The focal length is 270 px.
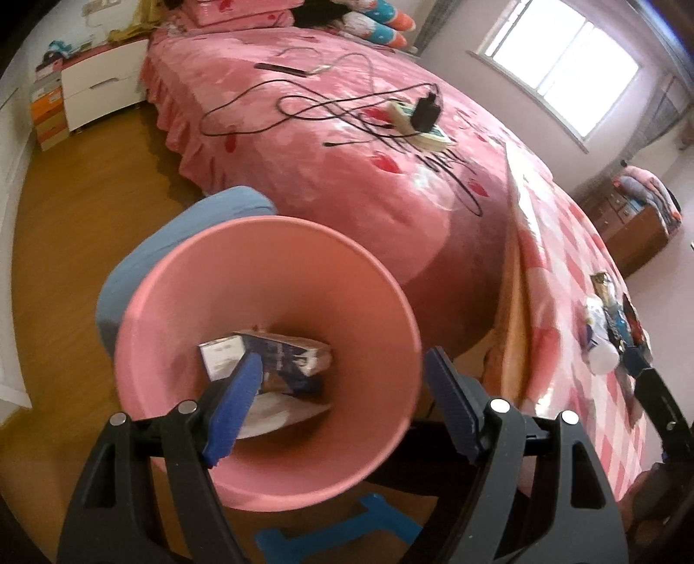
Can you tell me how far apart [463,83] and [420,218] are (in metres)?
2.801

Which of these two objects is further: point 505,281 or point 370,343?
point 370,343

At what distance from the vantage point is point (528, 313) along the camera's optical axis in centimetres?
16.3

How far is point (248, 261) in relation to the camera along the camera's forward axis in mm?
230

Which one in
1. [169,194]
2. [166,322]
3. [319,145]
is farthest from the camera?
[169,194]

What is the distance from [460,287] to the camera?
1.002 feet

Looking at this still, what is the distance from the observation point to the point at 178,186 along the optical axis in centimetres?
77.0

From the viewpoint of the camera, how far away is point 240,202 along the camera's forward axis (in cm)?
25.3

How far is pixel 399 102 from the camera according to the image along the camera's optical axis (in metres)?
0.521

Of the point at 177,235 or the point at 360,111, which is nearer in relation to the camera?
the point at 177,235

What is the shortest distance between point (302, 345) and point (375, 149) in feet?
0.985

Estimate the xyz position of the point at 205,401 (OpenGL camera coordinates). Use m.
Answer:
(-0.046, -0.039, -0.074)

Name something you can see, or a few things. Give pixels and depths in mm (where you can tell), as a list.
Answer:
- pink bin [277,269]: 250 mm
- wrapper [277,360]: 295 mm
- white nightstand [100,90]
- floor [65,216]
- pink bed [347,129]: 385 mm
- blue cushioned stool [182,234]

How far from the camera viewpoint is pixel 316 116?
0.386 meters

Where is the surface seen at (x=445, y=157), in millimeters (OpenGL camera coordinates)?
(216, 267, -488)

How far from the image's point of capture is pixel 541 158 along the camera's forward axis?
72.42 inches

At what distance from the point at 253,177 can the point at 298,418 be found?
368mm

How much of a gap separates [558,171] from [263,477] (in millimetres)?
2953
